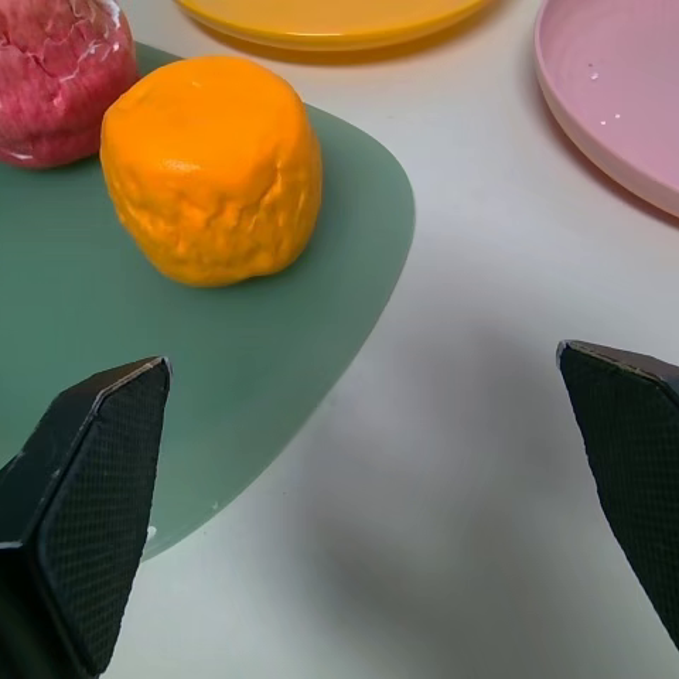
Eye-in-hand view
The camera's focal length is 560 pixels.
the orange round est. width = 6.3 cm
